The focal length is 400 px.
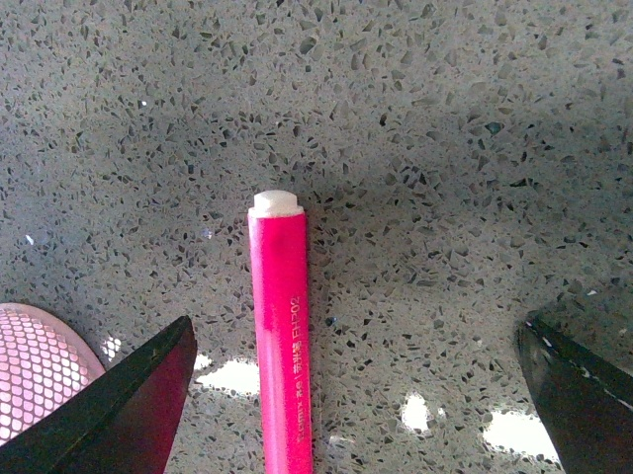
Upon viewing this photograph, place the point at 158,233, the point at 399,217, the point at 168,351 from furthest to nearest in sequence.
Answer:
the point at 158,233, the point at 399,217, the point at 168,351

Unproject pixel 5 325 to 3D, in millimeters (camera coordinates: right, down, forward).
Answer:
(-111, 30, 140)

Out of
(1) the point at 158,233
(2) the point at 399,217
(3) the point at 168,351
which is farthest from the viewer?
(1) the point at 158,233

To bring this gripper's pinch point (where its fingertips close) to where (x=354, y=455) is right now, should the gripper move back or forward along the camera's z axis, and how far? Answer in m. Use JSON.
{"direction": "forward", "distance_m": 0.024}

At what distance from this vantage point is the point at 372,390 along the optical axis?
11.8 cm

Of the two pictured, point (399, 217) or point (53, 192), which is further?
point (53, 192)

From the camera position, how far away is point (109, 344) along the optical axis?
145 mm

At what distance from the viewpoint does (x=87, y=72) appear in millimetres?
125

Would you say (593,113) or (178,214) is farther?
(178,214)

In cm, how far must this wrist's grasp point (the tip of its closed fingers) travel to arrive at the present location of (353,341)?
1.8

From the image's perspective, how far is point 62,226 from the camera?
140mm

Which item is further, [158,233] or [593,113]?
[158,233]

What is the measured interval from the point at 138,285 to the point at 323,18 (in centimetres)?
10.3

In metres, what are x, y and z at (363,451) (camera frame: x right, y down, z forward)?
(0.015, 0.066, 0.123)

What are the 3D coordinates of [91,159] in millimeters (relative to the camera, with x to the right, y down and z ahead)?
(-76, -28, 131)

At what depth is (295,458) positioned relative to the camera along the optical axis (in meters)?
0.12

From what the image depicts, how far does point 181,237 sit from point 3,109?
8.2 centimetres

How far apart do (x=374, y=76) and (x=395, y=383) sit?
86 millimetres

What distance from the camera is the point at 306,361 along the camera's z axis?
11.5 cm

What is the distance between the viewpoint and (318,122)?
10.7cm

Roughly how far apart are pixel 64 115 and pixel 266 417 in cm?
11.9

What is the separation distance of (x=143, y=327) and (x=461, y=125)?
0.12 meters

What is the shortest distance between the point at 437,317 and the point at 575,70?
0.223ft

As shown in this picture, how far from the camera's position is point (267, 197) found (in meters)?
0.10

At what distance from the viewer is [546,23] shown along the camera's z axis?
8.8 cm

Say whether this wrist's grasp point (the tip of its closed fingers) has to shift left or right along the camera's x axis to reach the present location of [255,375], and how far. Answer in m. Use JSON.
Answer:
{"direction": "left", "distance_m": 0.028}

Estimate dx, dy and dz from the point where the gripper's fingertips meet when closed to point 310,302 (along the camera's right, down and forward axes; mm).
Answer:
(-10, -4, 19)
